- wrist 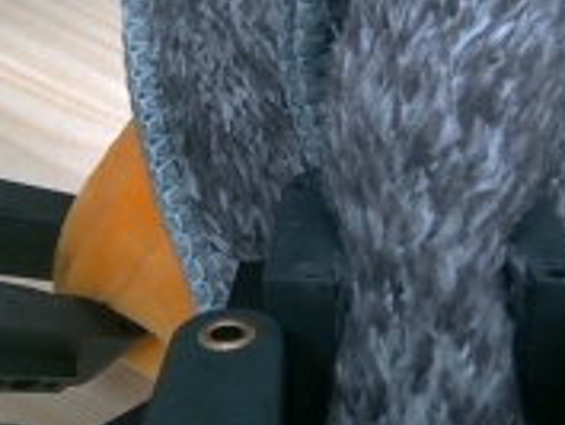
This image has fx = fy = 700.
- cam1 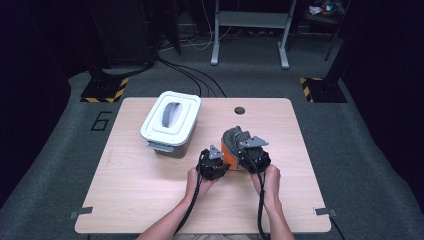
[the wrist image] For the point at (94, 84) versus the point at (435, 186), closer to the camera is the point at (435, 186).
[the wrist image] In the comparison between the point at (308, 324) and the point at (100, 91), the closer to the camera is the point at (308, 324).
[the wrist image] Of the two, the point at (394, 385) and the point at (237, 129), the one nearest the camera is the point at (394, 385).
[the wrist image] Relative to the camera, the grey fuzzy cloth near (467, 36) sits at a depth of 78 mm.
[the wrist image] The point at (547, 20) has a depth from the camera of 78 mm.
